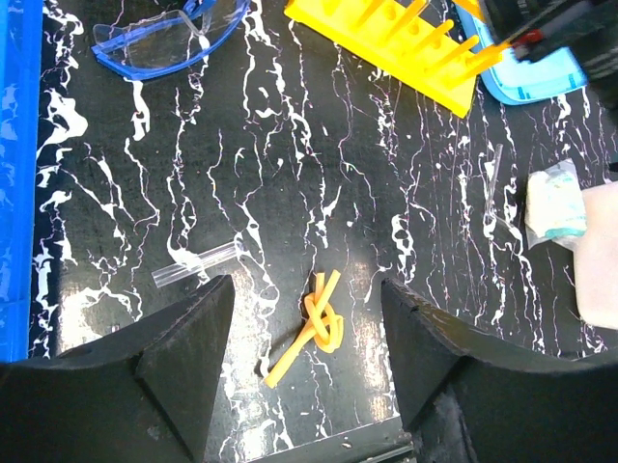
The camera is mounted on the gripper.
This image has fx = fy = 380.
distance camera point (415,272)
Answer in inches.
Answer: approx. 15.7 in
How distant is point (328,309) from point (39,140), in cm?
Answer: approx. 26.6 cm
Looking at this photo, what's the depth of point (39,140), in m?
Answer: approx. 0.278 m
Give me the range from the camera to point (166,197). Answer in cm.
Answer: approx. 30.9 cm
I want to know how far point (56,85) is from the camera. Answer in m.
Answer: approx. 0.286 m
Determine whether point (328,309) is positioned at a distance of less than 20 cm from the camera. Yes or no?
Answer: no
